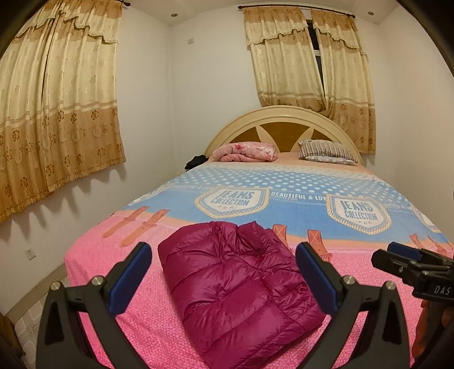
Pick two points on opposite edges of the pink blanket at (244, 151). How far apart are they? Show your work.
True size: about 56.0 cm
Edge pixels: (213, 151), (275, 151)
Apparent size = 275 - 213 = 62 px
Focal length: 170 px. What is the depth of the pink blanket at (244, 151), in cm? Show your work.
Distance = focal length * true size / apparent size = 170 * 56.0 / 62 = 153.5 cm
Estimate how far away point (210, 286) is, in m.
0.247
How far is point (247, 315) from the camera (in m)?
0.191
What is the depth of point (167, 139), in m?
2.191
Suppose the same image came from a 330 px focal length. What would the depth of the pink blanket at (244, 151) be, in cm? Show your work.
Distance = focal length * true size / apparent size = 330 * 56.0 / 62 = 298.1 cm
